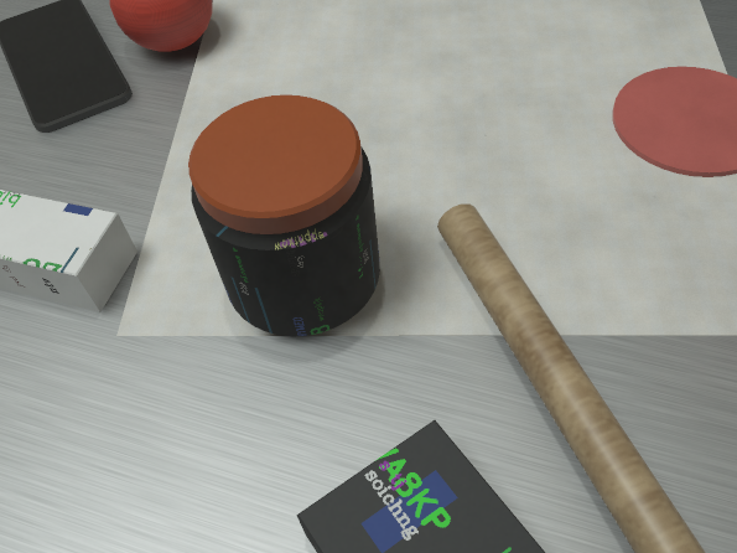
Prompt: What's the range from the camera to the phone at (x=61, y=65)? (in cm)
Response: The distance from the camera to the phone at (x=61, y=65) is 55 cm.

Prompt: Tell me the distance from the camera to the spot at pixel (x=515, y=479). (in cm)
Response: The distance between the camera and the spot at pixel (x=515, y=479) comes out to 35 cm.

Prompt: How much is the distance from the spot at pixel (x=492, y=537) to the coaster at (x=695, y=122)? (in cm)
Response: Taking depth into account, the spot at pixel (x=492, y=537) and the coaster at (x=695, y=122) are 31 cm apart.

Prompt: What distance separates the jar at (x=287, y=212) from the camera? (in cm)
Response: The image puts the jar at (x=287, y=212) at a depth of 32 cm.

